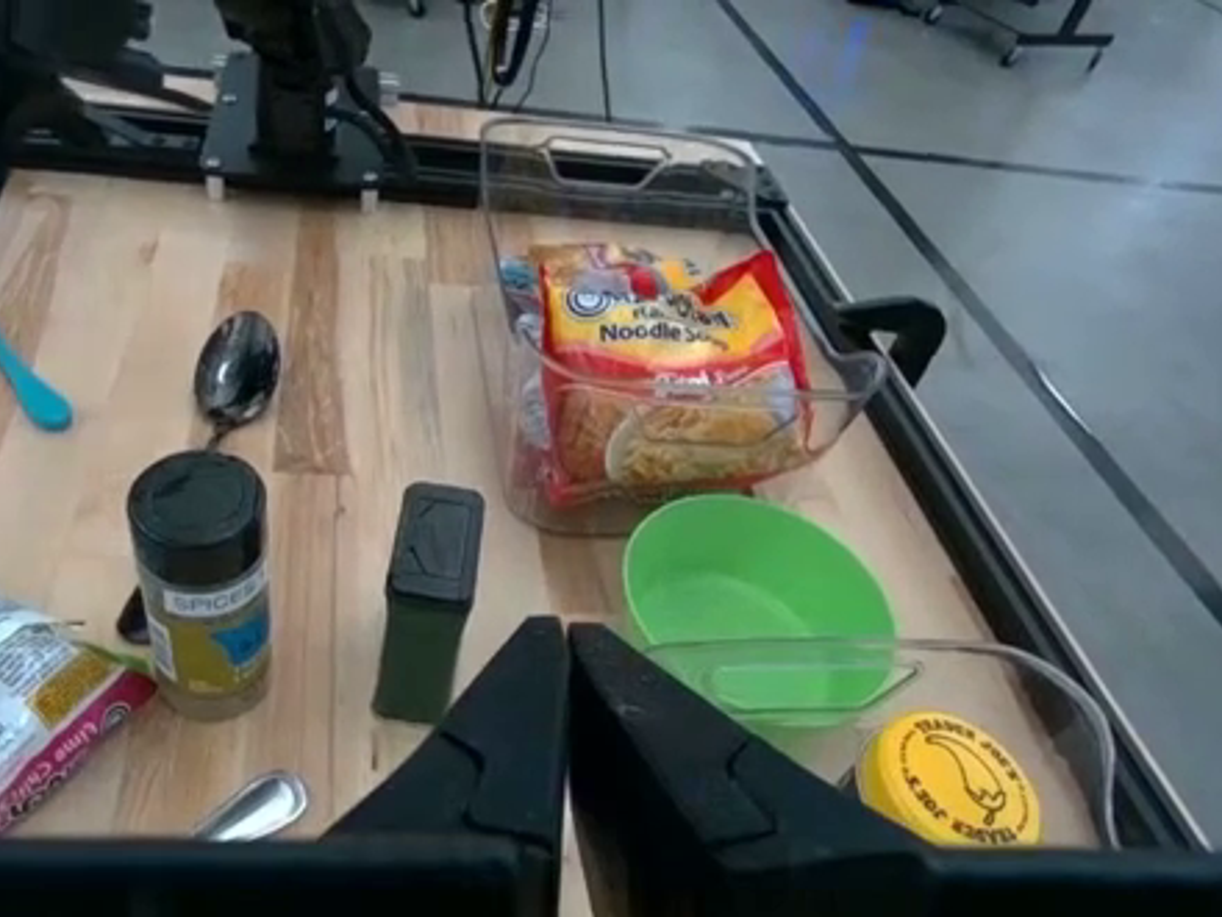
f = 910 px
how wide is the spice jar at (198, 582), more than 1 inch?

yep

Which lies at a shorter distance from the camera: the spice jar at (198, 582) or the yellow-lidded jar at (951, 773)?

the yellow-lidded jar

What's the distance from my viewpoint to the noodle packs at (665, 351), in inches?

~16.5 inches

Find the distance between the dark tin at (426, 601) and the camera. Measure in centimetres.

~31.2 centimetres

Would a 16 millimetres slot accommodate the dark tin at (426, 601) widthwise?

nope

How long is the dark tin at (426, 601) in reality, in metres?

~0.097 metres

